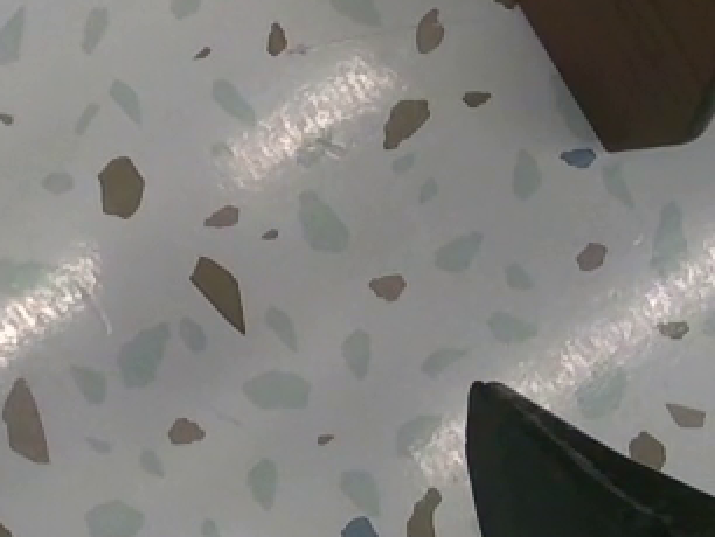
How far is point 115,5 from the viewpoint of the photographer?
10.86 inches

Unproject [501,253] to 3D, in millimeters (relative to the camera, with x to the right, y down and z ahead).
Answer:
(45, -5, 296)

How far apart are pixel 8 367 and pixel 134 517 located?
6.2 cm

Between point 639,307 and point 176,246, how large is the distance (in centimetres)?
14.9

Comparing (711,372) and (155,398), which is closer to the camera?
(155,398)

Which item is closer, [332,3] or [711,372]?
[332,3]

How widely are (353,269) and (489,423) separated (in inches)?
6.06

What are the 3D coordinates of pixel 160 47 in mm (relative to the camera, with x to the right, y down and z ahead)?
(-62, -69, 278)

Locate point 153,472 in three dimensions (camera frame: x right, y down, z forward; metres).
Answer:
(-0.065, 0.064, 0.283)

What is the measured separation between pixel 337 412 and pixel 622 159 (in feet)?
0.398

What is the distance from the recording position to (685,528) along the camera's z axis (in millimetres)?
91

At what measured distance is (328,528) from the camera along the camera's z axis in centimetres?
29.2

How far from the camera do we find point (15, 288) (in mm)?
275

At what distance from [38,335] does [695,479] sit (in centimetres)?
21.5

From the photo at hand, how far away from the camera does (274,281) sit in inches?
11.28

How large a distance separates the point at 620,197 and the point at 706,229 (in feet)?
0.099

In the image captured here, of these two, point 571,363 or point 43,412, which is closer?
point 43,412

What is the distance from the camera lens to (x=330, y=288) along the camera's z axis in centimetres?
28.9

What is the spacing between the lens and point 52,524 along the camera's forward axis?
0.279 m

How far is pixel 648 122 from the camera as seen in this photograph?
0.266 metres

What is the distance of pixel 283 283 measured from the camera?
0.287m
